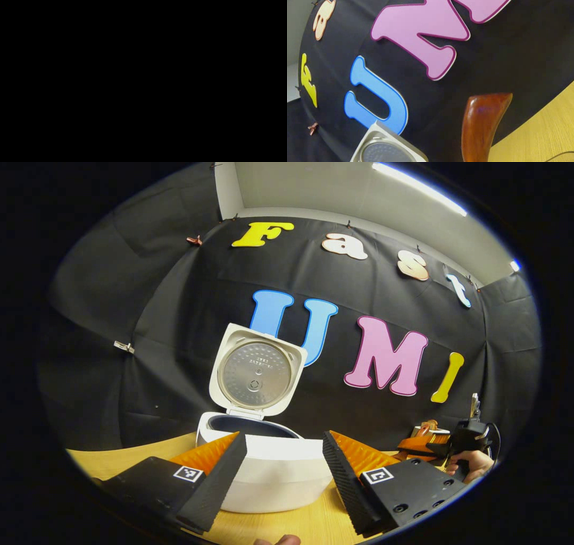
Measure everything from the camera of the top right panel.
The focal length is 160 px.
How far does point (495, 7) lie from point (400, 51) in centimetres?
30.3

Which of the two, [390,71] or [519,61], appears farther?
[390,71]

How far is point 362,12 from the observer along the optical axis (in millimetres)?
490

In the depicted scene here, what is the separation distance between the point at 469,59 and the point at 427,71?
127mm

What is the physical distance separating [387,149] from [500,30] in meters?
0.498

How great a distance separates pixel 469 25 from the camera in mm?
388

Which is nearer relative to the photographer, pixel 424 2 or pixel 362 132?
pixel 424 2

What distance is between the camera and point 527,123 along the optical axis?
468mm

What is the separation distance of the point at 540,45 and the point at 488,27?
159 mm

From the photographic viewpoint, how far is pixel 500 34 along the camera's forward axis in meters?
0.376

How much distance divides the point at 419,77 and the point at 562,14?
1.577ft

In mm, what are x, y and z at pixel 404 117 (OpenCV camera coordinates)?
(-98, 142, 555)

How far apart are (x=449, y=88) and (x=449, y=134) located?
0.208 metres

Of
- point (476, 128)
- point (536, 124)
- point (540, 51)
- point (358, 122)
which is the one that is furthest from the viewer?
point (358, 122)

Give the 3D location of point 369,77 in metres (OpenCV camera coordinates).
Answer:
(-0.222, -0.020, 0.541)

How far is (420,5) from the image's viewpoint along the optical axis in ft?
1.335

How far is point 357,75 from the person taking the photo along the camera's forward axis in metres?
0.559

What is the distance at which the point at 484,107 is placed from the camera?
85mm

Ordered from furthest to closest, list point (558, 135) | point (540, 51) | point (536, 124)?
1. point (536, 124)
2. point (540, 51)
3. point (558, 135)

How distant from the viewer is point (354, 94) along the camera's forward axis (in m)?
0.595

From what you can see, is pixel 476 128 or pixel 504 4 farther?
pixel 504 4

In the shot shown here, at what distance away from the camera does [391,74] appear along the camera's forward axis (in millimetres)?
513

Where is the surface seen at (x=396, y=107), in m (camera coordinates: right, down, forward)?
(-0.122, 0.100, 0.548)
